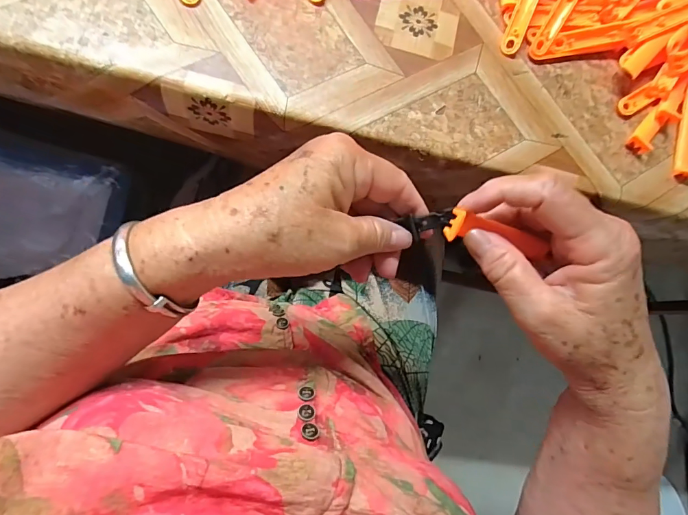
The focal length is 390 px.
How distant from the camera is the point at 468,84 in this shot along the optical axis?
303mm

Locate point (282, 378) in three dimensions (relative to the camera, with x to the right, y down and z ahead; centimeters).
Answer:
(-4.2, 8.3, 27.2)

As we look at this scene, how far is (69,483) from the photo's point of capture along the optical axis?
0.156 metres

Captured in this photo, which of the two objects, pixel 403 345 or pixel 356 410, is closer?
pixel 356 410

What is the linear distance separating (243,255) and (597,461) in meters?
0.228

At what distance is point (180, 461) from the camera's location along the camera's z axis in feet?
0.546

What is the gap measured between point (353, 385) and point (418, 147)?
188mm

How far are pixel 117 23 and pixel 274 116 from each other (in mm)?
121

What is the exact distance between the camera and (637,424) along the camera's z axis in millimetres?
204

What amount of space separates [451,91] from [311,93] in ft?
0.354

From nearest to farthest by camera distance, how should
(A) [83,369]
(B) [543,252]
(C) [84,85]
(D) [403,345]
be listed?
1. (A) [83,369]
2. (B) [543,252]
3. (C) [84,85]
4. (D) [403,345]

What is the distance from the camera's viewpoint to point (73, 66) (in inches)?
10.37

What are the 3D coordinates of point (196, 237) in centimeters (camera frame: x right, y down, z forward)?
(-6.7, -0.9, 18.0)

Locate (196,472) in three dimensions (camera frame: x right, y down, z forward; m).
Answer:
(-0.061, 0.089, 0.164)

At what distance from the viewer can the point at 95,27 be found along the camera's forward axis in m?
0.265

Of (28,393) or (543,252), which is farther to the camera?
(543,252)

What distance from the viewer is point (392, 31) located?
30.0 cm

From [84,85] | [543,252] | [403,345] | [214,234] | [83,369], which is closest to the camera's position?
[214,234]

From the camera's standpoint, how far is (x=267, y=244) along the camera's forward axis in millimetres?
182

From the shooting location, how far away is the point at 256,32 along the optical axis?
0.283 meters

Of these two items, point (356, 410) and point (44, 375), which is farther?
point (356, 410)

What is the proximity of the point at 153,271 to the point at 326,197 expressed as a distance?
0.087 metres

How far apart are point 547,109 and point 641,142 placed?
81 millimetres
